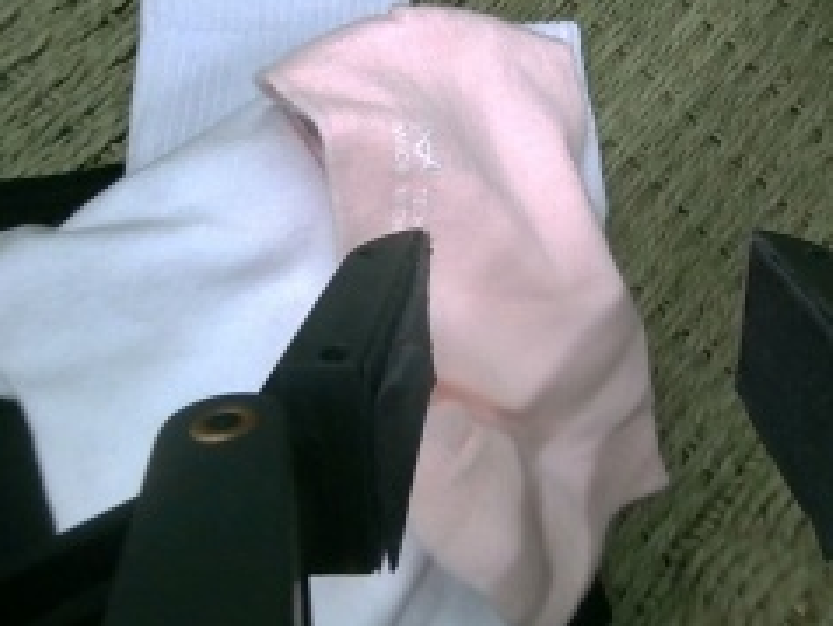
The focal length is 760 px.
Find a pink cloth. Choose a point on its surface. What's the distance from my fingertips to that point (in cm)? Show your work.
Where the fingertips would meet: pixel (579, 291), depth ~ 11.4 cm
Pink cloth: pixel (435, 92), depth ~ 16.6 cm
Ahead = object depth - fingertip depth = 16.6 - 11.4 = 5.2 cm
Right of the fingertips ~ -2.7 cm
Down from the fingertips ~ -4.0 cm
Total distance = sqrt(ahead**2 + right**2 + down**2) = sqrt(5.2**2 + (-2.7)**2 + (-4.0)**2) = 7.1 cm
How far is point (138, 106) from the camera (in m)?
0.19
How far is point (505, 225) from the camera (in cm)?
16.8
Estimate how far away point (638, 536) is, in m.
0.20
